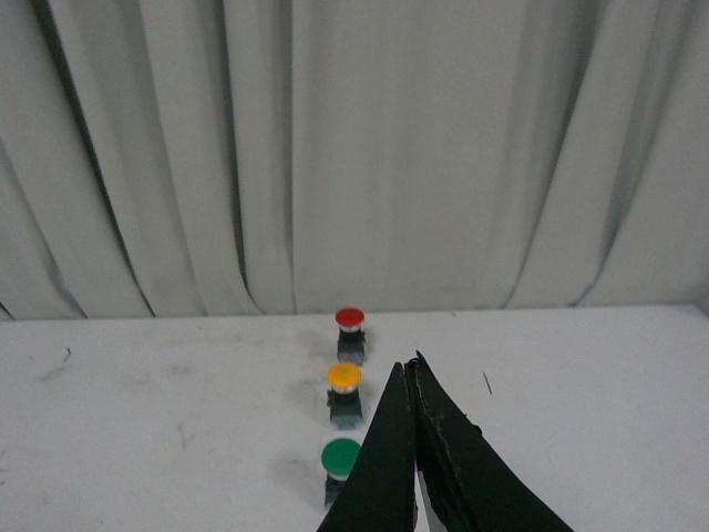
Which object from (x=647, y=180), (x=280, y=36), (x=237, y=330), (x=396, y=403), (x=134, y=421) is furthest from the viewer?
(x=237, y=330)

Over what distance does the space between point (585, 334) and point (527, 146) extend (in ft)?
0.967

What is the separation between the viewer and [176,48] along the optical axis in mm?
470

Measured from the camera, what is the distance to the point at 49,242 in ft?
2.000

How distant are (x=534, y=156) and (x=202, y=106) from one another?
409 millimetres

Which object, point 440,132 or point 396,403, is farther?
point 440,132

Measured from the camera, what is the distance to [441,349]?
0.624 m

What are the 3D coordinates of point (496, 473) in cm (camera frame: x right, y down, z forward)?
(2.1, 3.1, 6.7)

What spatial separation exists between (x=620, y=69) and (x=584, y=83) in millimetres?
42

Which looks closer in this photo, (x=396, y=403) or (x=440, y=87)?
(x=396, y=403)

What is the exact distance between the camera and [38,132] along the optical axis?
0.521 m

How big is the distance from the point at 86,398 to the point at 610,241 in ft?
2.425

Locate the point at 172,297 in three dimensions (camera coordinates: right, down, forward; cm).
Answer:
(-28.1, 4.0, 67.4)

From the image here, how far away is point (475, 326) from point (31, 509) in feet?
1.889

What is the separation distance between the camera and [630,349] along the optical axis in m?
0.616

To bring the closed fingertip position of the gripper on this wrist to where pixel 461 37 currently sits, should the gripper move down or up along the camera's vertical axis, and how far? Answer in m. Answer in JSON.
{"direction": "up", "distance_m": 0.276}

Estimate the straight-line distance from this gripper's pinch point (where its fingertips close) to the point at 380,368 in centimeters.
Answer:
50.6

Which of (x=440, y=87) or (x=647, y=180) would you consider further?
(x=647, y=180)

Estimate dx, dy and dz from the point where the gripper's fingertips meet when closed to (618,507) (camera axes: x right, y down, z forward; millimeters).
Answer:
(244, 203, 318)

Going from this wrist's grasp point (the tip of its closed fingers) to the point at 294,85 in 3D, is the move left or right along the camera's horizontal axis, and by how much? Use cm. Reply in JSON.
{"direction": "left", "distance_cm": 7.7}

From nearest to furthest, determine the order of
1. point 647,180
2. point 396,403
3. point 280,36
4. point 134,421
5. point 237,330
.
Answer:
point 396,403, point 280,36, point 134,421, point 647,180, point 237,330

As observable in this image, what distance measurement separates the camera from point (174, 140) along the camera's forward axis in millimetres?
526

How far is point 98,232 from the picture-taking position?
60.3 cm

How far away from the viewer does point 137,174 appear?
56.1cm

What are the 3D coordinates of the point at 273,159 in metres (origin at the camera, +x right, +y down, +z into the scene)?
(-0.103, -0.141, 0.552)

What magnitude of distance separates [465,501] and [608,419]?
0.547 m

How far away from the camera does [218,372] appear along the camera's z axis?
0.593 m
